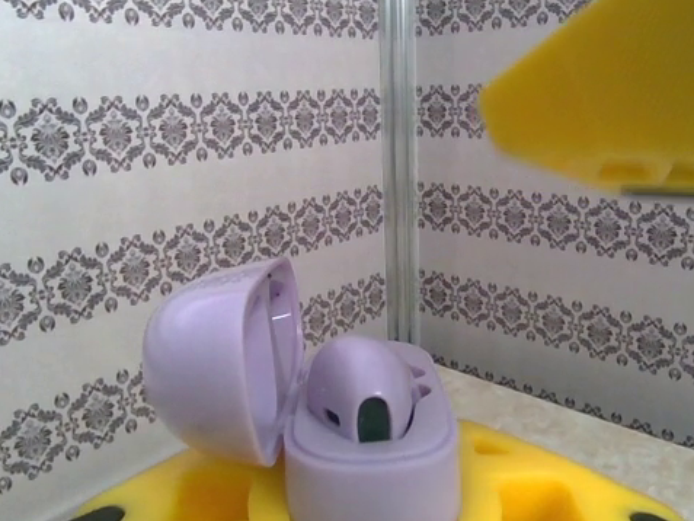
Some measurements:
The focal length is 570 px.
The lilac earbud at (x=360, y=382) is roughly 0.5 in across.
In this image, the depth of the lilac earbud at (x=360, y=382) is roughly 2.5 in.
